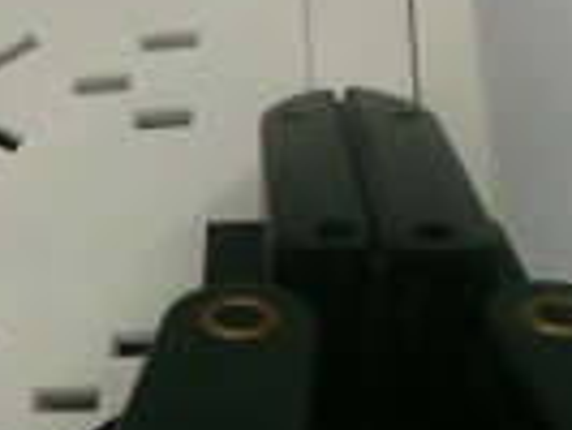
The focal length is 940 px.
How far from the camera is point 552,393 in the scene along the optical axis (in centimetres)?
6.9

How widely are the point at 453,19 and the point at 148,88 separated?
0.044 metres

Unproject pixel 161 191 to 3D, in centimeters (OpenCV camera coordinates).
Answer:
(-1.7, -0.3, 12.4)

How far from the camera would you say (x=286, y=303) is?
0.262 feet

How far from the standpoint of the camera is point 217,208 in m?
0.119

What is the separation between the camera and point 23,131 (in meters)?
0.132

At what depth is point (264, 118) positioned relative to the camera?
0.109 metres

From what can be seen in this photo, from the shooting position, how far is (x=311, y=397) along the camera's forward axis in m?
0.070

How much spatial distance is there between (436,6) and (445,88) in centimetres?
1.7

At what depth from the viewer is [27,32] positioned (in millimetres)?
141

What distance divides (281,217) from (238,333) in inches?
0.60

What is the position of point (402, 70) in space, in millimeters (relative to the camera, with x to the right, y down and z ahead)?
(16, -19, 126)

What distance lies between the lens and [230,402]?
0.068 meters

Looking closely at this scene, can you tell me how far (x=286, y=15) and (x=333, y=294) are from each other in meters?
0.062

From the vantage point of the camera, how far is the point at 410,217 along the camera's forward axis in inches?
3.39

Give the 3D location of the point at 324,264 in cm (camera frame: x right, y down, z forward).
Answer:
(0.3, 0.4, 8.4)
